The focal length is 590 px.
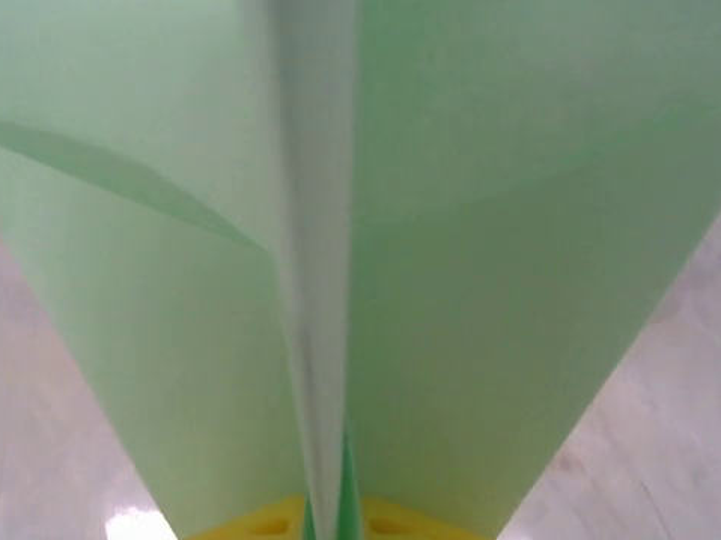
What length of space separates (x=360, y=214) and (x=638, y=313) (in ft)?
0.214

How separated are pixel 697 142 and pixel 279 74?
0.091 m

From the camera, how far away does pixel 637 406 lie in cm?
13.6

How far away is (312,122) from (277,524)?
0.088 m

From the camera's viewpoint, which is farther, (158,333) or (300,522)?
(158,333)

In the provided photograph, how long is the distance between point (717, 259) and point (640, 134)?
3.2 centimetres

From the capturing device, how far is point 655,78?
130 millimetres

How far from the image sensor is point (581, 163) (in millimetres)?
129

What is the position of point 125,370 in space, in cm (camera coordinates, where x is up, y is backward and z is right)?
(-2.5, -14.2, -5.9)

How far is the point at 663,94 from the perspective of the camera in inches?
5.11

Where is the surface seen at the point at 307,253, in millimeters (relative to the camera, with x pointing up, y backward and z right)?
(4, -135, -12)

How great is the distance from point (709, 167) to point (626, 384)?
0.050 m

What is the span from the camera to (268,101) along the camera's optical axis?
13.4cm

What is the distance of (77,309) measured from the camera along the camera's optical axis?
0.141 metres

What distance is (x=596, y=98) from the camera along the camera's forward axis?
12.9cm

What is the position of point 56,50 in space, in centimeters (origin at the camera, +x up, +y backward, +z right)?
(5.2, -13.6, -7.2)

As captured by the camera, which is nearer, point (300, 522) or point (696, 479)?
point (300, 522)

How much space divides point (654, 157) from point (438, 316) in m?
0.057

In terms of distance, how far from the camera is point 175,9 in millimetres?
134

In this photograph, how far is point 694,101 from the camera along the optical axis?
5.12 inches
